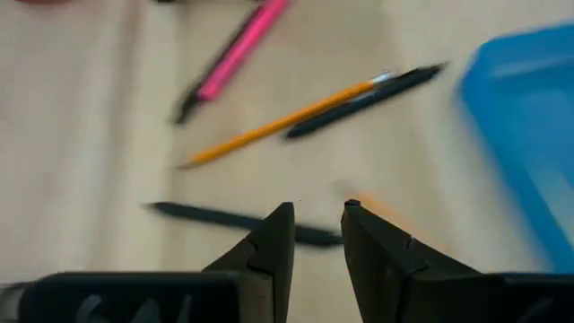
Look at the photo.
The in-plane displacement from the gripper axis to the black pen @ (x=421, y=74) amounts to 0.097 m to the right and 0.041 m up.
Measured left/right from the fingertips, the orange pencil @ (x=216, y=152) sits 0.065 m to the left.
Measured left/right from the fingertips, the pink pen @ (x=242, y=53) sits 0.050 m to the left.
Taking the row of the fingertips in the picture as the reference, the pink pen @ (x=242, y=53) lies above it.
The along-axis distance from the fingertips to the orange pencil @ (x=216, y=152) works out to 0.115 m.
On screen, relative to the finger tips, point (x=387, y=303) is lower.
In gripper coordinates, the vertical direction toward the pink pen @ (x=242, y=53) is up.
